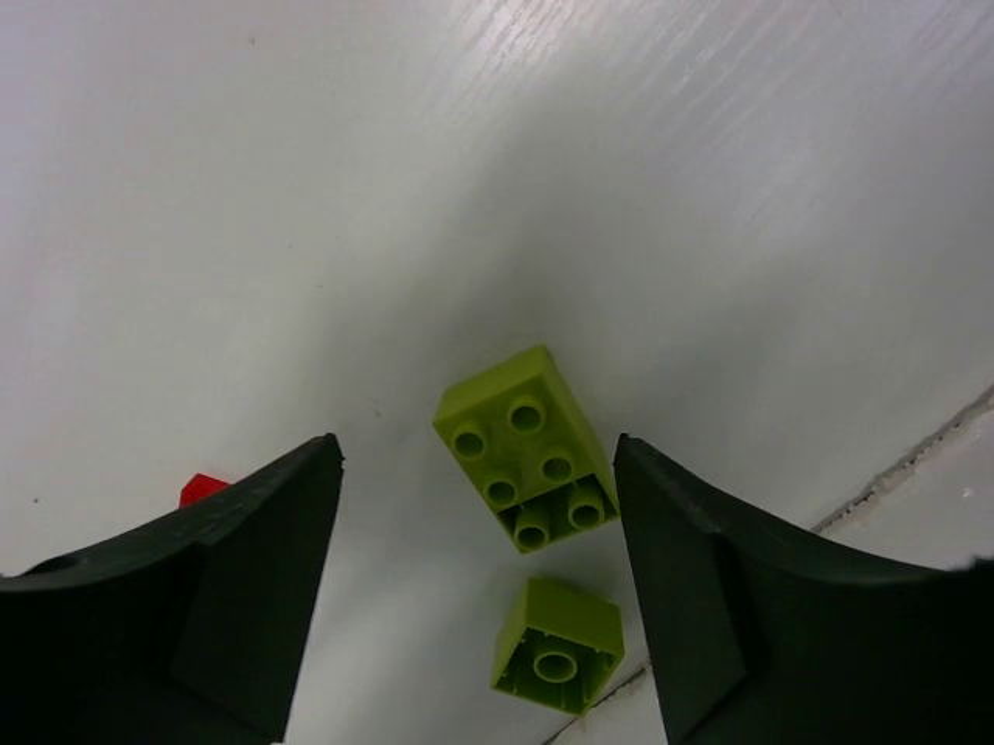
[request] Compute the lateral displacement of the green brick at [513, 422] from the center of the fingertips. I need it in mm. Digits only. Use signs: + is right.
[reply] 9
